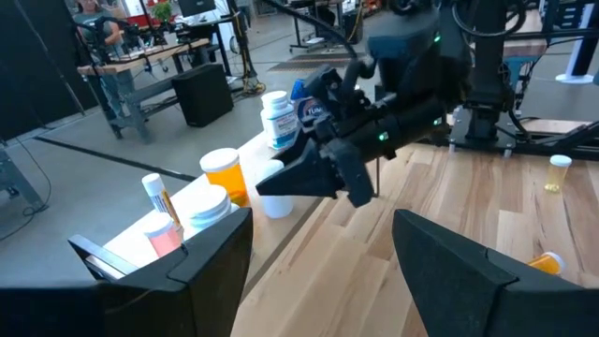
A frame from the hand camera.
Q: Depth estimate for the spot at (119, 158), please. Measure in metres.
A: Around 3.06 meters.
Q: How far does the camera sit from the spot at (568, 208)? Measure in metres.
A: Around 0.48 meters.
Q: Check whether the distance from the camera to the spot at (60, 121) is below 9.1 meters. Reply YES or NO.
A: YES.
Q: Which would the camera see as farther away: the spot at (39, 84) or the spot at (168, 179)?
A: The spot at (39, 84).
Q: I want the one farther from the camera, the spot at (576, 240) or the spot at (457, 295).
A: The spot at (576, 240).
